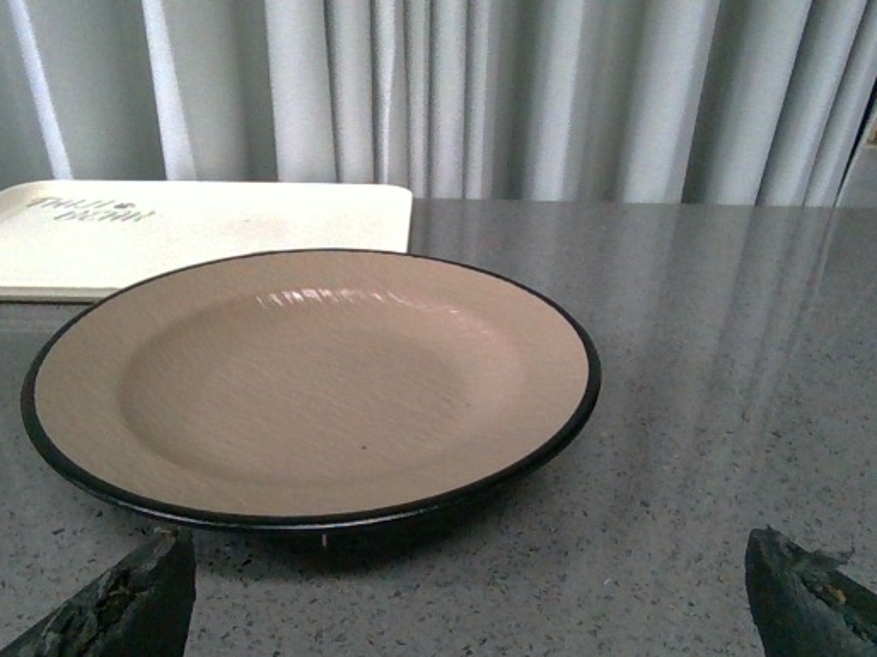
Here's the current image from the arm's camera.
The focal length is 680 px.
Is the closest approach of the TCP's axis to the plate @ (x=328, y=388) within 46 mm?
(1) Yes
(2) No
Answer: (2)
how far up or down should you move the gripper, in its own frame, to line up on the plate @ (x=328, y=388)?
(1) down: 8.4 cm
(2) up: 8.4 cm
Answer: (1)
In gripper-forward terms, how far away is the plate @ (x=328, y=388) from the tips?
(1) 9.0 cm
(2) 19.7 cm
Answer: (2)
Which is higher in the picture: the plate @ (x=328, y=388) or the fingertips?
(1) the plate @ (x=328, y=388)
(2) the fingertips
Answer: (1)
